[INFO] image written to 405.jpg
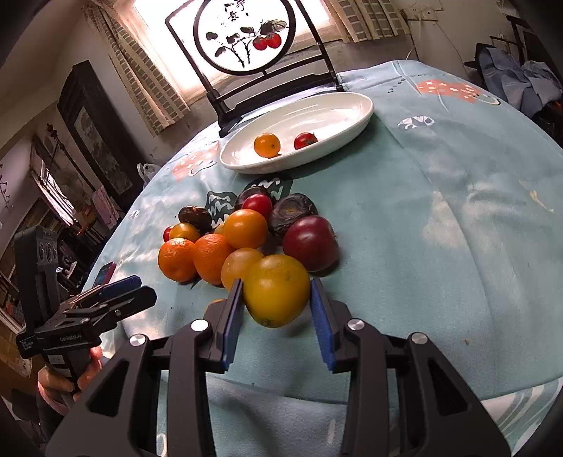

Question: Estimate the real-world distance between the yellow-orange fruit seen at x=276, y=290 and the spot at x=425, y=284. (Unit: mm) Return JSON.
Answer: {"estimate_mm": 90}

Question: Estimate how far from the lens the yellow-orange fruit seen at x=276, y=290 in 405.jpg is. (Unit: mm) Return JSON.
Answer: {"estimate_mm": 103}

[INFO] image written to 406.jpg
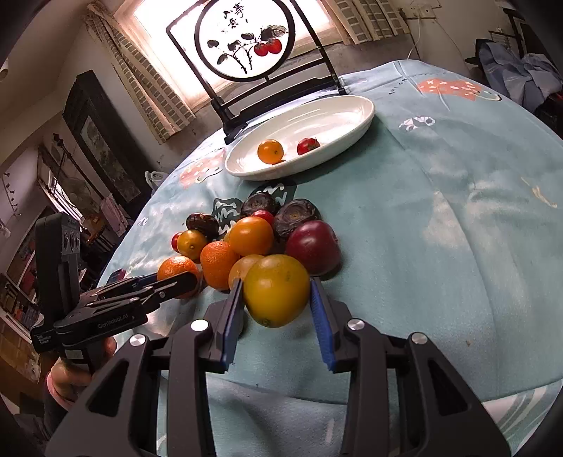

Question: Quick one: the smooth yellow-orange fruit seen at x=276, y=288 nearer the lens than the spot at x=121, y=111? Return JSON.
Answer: {"estimate": true}

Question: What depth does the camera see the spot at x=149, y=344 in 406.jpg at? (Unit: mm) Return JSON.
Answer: {"estimate_mm": 62}

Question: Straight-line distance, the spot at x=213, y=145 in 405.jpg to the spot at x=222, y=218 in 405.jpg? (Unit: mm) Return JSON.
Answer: {"estimate_mm": 355}

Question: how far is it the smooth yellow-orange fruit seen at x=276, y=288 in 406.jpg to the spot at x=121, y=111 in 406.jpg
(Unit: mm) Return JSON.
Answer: {"estimate_mm": 1915}

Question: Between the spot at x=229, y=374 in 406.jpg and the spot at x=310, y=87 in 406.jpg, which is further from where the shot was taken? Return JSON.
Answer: {"estimate": "spot at x=310, y=87 in 406.jpg"}

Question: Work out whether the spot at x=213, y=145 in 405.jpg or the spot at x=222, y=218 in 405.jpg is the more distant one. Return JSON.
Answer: {"estimate": "spot at x=213, y=145 in 405.jpg"}

